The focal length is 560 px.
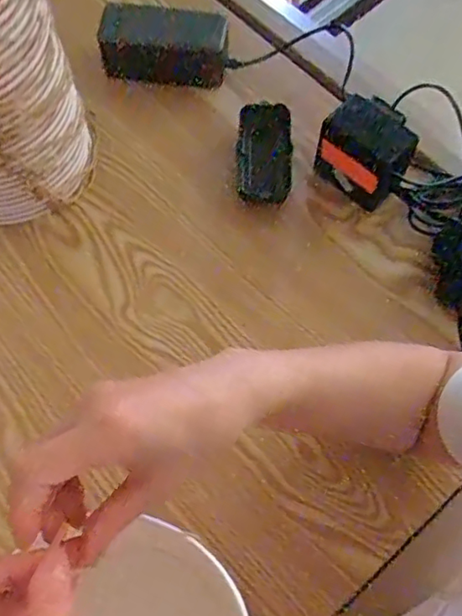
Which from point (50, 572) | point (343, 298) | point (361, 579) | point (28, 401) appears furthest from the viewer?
point (343, 298)

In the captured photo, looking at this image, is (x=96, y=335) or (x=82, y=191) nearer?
(x=96, y=335)

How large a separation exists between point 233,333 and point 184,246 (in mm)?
101

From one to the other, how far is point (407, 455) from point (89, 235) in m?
0.357

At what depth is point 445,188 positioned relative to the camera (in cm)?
56.5

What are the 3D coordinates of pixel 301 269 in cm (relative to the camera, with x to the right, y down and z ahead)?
(6.8, -3.6, 55.3)

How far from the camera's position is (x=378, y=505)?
0.444 metres

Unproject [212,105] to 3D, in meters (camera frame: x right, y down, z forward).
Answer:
(-0.020, -0.214, 0.624)

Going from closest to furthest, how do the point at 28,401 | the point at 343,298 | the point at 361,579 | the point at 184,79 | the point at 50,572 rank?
the point at 50,572 → the point at 361,579 → the point at 28,401 → the point at 343,298 → the point at 184,79

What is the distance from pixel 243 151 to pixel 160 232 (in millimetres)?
116

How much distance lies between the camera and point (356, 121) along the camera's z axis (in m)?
0.537

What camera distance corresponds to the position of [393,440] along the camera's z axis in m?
0.441

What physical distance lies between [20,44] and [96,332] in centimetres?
23.1

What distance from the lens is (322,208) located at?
0.572 metres

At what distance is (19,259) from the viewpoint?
54.3cm

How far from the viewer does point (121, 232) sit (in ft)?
1.850

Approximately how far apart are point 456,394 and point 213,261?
26.1 cm

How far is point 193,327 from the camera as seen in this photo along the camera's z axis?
1.704 feet

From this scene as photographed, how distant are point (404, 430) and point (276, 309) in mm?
167

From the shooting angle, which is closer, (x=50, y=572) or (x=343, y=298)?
(x=50, y=572)

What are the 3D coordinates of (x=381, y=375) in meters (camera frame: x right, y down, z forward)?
(0.115, 0.052, 0.431)

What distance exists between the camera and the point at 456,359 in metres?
0.417

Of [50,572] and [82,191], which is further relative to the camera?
[82,191]
